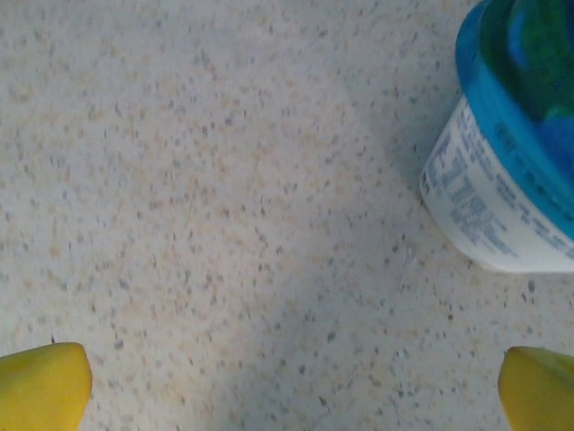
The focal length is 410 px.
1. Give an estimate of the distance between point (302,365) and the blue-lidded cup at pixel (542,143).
That's roughly 13 centimeters.
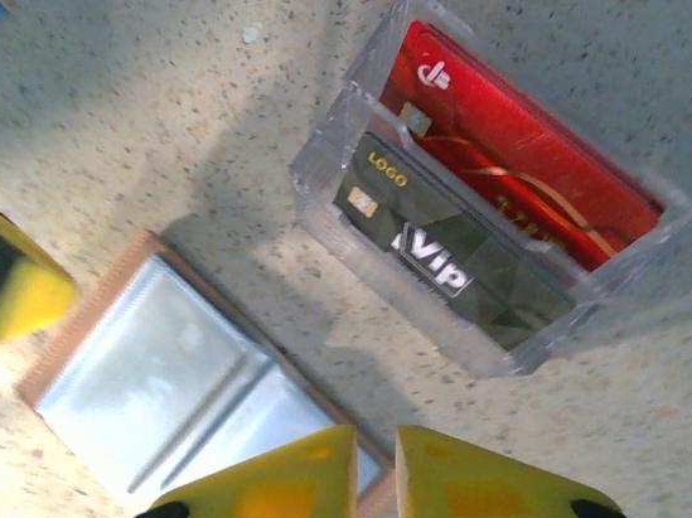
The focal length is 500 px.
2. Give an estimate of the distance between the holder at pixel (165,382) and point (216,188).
That's roughly 9 centimeters.
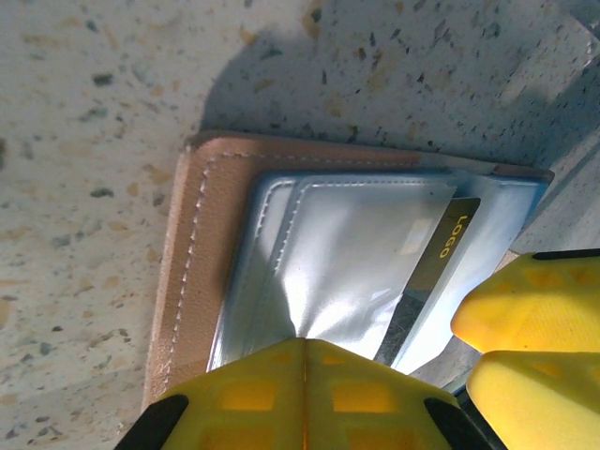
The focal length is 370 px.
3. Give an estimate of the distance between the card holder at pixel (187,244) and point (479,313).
That's roughly 10 centimeters.
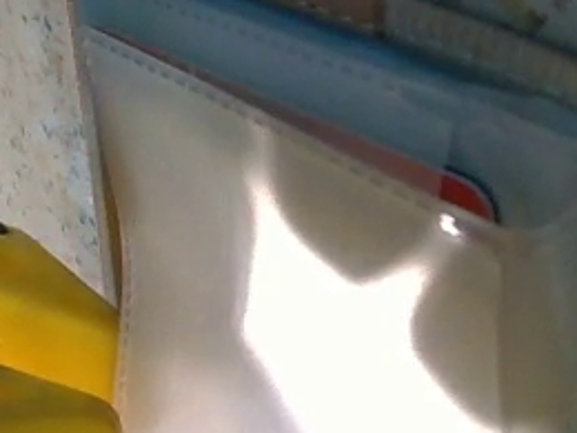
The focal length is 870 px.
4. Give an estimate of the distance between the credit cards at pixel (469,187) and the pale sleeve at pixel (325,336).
That's roughly 3 centimeters.
